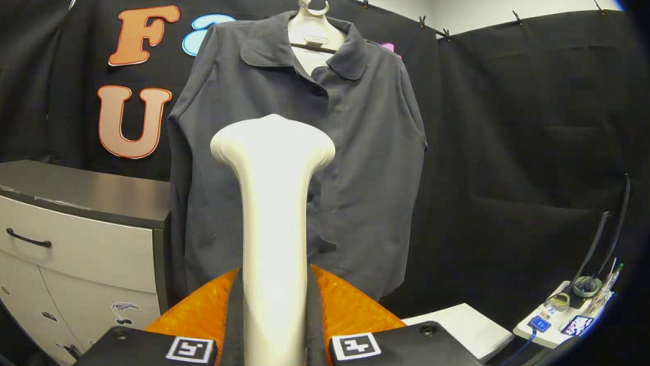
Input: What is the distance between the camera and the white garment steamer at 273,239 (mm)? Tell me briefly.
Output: I'd say 126 mm.
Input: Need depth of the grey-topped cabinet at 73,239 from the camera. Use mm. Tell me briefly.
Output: The depth is 293 mm.
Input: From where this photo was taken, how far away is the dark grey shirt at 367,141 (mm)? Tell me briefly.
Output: The depth is 492 mm.
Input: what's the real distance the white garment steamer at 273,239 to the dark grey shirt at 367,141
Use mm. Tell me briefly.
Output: Looks like 399 mm.
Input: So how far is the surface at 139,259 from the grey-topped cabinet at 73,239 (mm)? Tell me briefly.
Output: Around 132 mm.
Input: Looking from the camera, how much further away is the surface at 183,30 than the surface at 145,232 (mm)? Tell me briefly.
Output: By about 479 mm.
